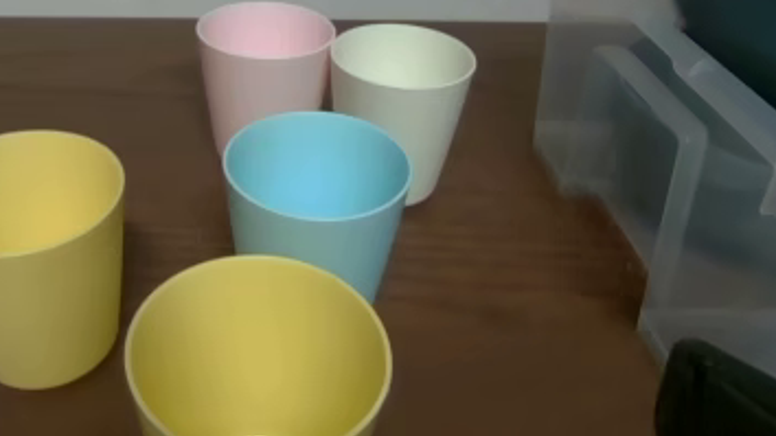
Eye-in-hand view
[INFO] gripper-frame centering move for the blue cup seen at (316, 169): right: 5 mm, down: 85 mm
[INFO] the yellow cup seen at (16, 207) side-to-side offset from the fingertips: left: 119 mm
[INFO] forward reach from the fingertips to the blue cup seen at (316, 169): 211 mm
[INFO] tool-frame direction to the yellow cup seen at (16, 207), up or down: down
